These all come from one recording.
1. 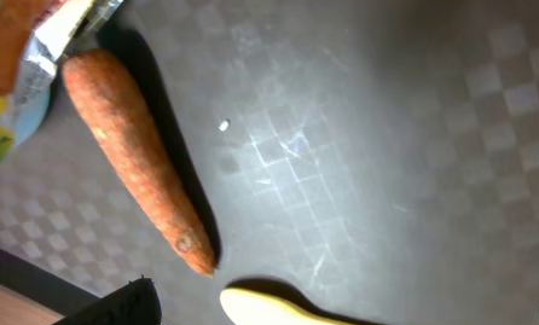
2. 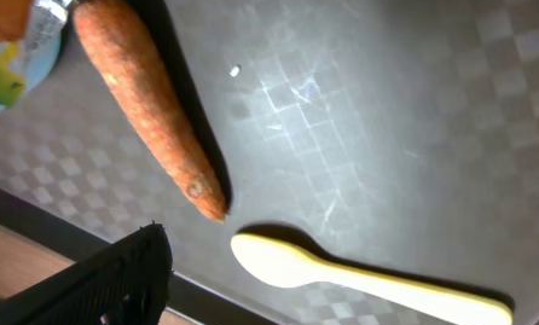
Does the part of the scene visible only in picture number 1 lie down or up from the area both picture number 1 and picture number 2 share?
Up.
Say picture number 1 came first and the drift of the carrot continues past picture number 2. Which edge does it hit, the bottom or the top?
The top.
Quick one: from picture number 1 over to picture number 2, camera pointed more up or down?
Down.
